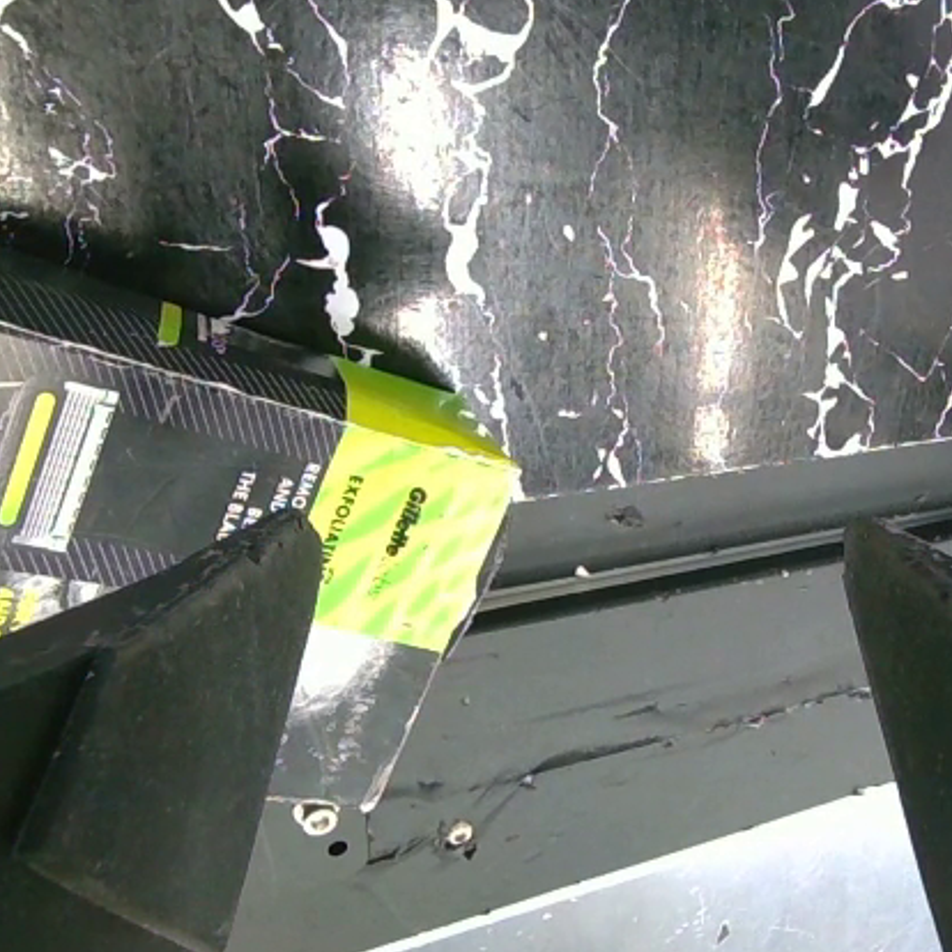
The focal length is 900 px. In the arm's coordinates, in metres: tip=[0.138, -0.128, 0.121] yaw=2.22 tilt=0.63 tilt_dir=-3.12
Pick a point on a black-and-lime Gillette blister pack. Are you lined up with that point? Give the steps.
Black-and-lime Gillette blister pack: pixel (67, 433)
Spot straight below the gripper: (428, 350)
Offset right in the picture ≈ -0.082 m
Offset up in the picture ≈ 0.008 m (measured parallel to the ground, though from here the point appears below the landing spot)
Picture right, in the arm's axes = (cos(yaw), sin(yaw)) = (cos(2.22), sin(2.22)) = (-0.605, 0.797)
Picture up, in the arm's axes = (-sin(yaw), cos(yaw)) = (-0.797, -0.605)
Move = offset right × picture right + offset up × picture up = -0.082 × (-0.605, 0.797) + 0.008 × (-0.797, -0.605) = (0.043, -0.070) m
Goal = tip + move = (0.138, -0.128) + (0.043, -0.070) = (0.181, -0.198) m
Distance to move = √(0.043² + (-0.070)²) = 0.082 m
Lined up (within 0.02 m)? 0.082 ≥ 0.02, so no
